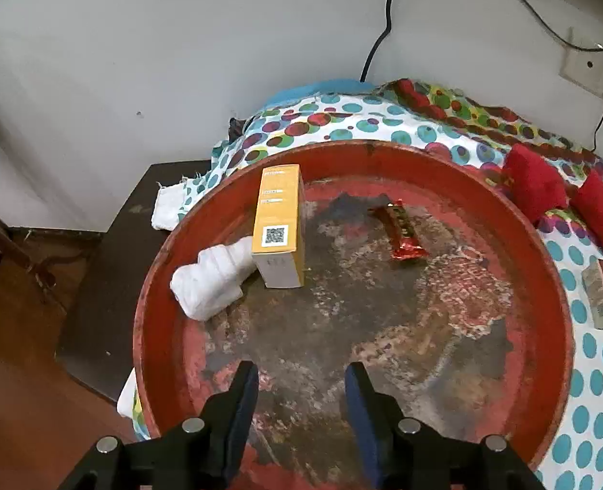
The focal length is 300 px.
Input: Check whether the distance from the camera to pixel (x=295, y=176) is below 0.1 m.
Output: No.
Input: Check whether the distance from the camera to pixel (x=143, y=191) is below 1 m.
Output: Yes.
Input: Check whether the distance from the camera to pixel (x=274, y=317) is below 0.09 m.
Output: No.
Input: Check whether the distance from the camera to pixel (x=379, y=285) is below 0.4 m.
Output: Yes.
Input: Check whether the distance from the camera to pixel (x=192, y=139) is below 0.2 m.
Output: No.
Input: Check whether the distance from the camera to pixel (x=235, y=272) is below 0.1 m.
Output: No.
